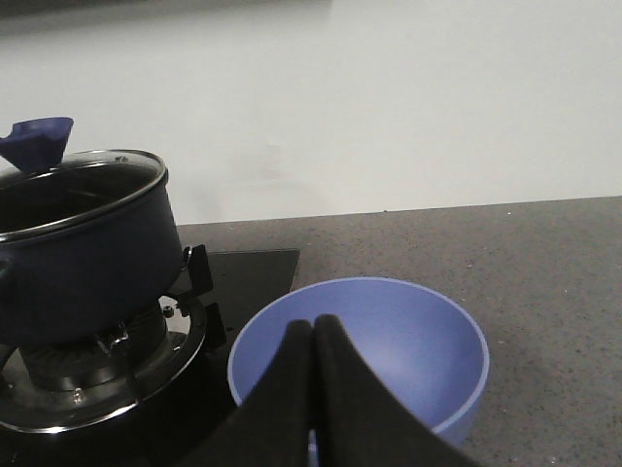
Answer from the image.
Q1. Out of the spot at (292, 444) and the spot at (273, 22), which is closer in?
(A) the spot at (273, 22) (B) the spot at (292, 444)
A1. B

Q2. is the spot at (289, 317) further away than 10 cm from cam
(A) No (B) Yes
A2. B

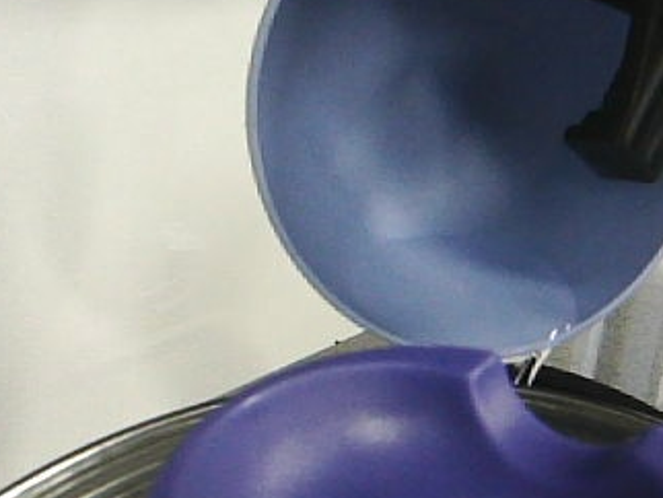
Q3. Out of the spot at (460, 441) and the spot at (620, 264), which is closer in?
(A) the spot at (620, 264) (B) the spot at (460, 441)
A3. B

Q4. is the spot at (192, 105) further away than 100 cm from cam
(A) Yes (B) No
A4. B

